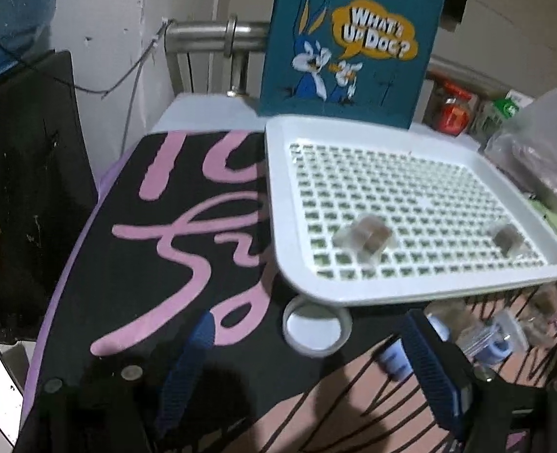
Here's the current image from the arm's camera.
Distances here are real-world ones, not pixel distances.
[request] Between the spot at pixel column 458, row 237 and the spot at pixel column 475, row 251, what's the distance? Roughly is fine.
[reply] The Euclidean distance from the spot at pixel column 458, row 237 to the spot at pixel column 475, row 251 measures 2 cm.
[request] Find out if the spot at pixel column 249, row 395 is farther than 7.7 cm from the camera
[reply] yes
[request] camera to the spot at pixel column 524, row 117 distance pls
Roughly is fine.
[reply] Looking through the camera, the spot at pixel column 524, row 117 is about 38 cm away.
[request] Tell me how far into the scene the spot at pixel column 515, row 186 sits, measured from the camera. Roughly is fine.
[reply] Relative to the camera, the spot at pixel column 515, row 186 sits at a depth of 38 cm.
